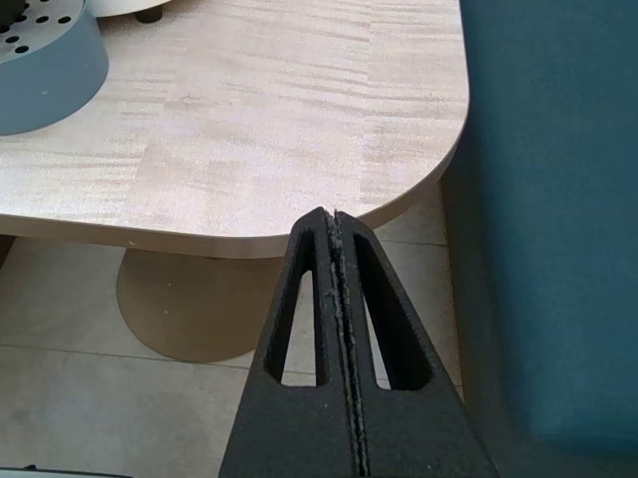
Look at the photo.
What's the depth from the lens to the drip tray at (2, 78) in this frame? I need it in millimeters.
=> 287 millimeters
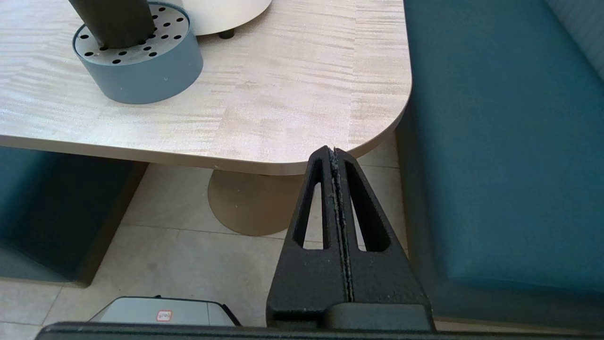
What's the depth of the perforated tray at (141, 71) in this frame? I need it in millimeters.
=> 297 millimeters
